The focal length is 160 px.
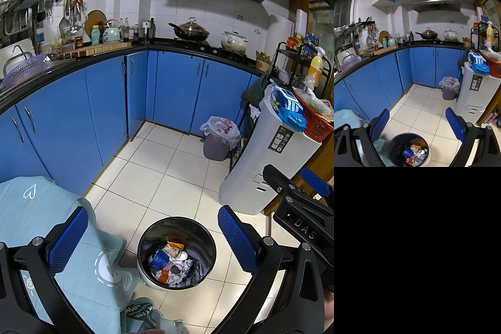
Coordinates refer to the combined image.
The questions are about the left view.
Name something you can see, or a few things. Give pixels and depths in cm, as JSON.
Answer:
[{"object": "cloth", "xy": [25, 221], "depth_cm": 23.3}]

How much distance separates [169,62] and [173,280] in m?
1.35

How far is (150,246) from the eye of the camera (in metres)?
0.55

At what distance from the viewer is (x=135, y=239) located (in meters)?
0.80

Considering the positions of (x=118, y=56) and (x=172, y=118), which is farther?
(x=172, y=118)

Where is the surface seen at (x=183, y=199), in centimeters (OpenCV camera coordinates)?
(10.5, 21.1, 102.2)

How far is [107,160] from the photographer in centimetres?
108.8

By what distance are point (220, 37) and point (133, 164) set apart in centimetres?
149.5

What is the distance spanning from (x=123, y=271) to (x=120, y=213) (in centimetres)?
64.0

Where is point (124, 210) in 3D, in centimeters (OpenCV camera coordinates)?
(-25.6, 26.6, 91.3)

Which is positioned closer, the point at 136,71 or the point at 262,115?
the point at 262,115

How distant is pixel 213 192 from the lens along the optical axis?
1.09 meters

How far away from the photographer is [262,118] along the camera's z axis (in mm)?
614

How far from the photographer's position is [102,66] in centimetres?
65.1

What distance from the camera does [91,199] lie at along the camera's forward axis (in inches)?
36.38

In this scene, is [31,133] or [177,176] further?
[177,176]

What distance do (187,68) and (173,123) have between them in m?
0.56

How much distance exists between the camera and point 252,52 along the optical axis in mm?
1108
